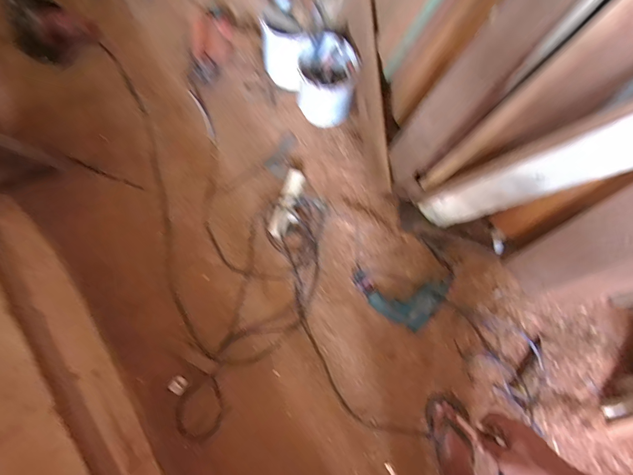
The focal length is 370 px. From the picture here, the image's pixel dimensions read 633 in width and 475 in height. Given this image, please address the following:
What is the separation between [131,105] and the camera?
49.60 inches

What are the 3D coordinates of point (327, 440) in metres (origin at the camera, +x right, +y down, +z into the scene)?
(0.031, 0.578, 1.056)

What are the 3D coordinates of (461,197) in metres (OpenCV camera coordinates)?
(0.410, -0.114, 1.048)

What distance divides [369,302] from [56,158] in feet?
3.568

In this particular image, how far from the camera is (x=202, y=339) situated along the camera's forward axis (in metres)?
1.114

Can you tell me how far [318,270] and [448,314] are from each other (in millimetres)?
412

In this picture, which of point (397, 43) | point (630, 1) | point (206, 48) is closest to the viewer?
point (630, 1)

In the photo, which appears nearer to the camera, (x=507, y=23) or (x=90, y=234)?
(x=507, y=23)

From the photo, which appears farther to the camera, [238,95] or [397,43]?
[238,95]

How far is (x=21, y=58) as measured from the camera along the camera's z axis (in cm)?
128.7

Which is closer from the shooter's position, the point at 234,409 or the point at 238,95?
the point at 234,409

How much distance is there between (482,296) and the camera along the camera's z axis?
115.1 cm

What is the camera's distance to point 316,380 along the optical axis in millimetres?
1086

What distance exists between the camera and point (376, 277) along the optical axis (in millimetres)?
1135

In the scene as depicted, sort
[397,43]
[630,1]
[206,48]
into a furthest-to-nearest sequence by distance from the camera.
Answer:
[206,48] → [397,43] → [630,1]

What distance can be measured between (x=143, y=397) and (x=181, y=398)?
0.337 feet

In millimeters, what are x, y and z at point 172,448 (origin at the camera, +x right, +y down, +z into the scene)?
(-398, 585, 1026)

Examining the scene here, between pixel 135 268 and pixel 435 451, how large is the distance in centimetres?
101.5

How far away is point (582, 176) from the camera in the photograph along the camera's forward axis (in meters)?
0.801

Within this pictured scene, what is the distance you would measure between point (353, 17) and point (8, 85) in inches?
47.71

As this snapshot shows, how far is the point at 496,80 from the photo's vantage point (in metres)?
0.834

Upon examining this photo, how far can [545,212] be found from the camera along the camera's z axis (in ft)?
3.260

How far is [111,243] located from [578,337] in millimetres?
1438
